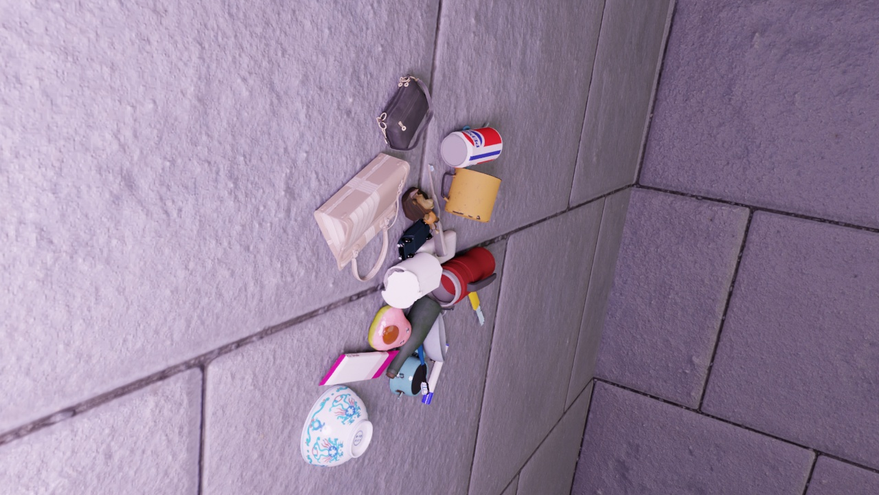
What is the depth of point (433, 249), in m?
1.280
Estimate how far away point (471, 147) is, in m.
1.227
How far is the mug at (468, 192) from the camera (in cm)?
129.1
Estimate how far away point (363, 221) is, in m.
1.012
